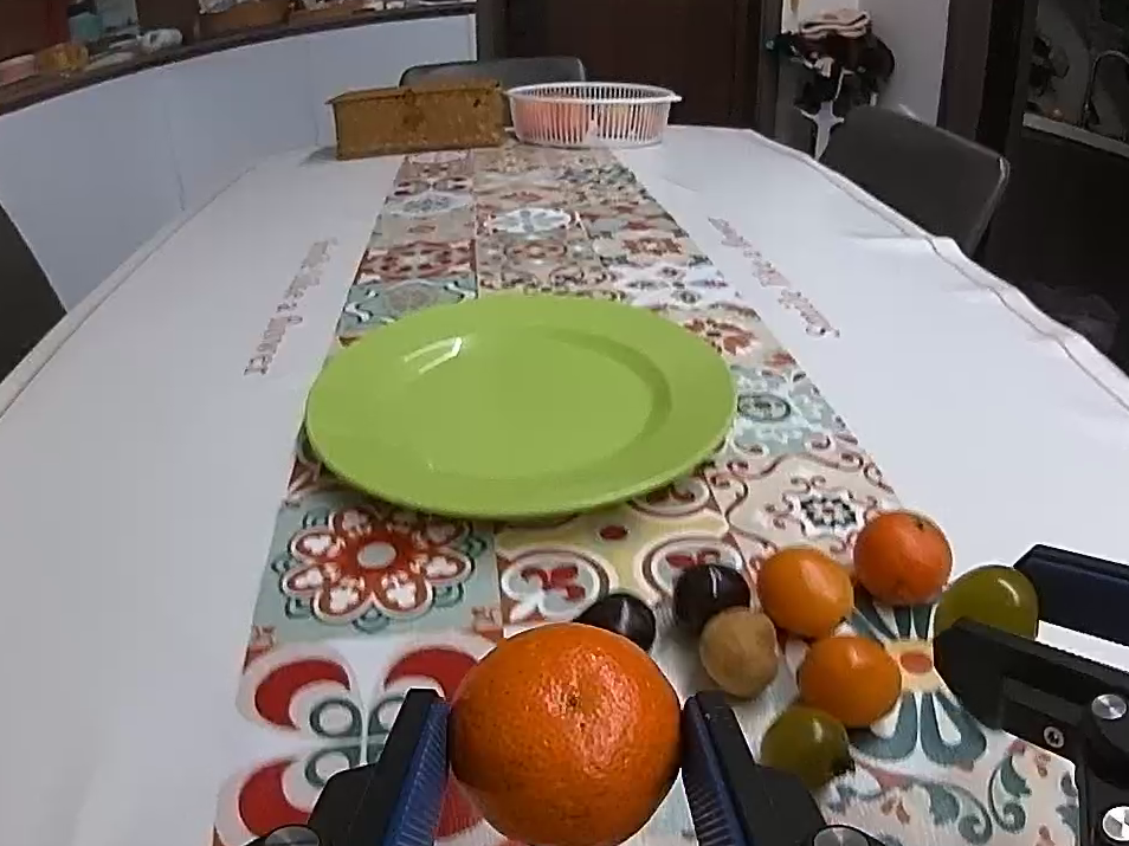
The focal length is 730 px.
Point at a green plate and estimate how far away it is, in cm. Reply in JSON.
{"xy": [516, 406], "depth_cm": 37.8}
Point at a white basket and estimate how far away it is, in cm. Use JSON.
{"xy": [549, 111], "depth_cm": 94.2}
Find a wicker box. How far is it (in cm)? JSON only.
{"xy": [425, 117], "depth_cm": 93.7}
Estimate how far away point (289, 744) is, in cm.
22.6
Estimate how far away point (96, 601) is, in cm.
27.5
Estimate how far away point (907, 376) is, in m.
0.423
